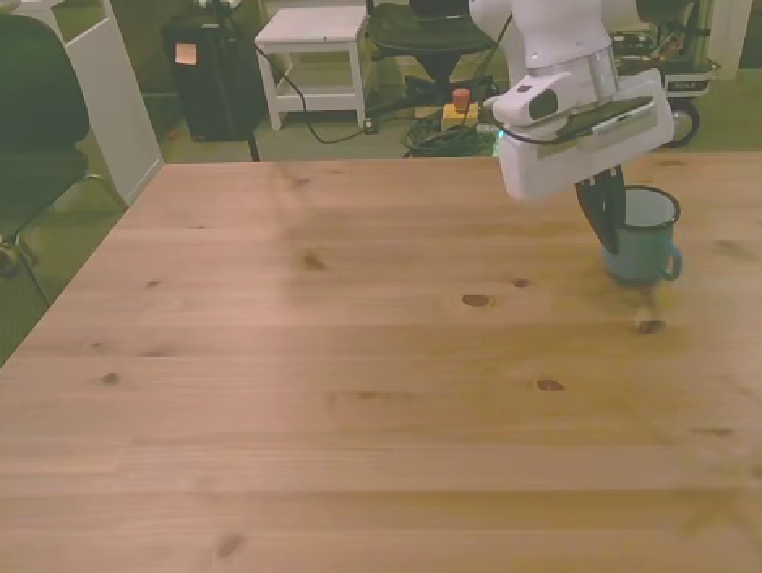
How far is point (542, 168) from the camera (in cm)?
64.5
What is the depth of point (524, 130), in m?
0.63
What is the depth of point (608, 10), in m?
0.66
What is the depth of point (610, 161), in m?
0.67
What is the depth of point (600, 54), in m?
0.62
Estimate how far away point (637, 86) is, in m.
0.67
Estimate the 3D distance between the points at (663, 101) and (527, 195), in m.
0.18
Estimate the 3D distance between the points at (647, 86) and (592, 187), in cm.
11.9
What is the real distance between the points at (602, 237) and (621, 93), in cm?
15.8
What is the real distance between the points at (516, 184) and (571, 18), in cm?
16.5
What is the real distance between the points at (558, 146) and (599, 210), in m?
0.09
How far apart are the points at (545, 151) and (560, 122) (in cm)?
3.4
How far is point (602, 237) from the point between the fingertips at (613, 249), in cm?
2.4
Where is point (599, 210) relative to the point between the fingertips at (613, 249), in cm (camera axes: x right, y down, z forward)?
-2.4, -4.4, -3.0
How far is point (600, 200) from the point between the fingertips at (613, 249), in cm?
6.7
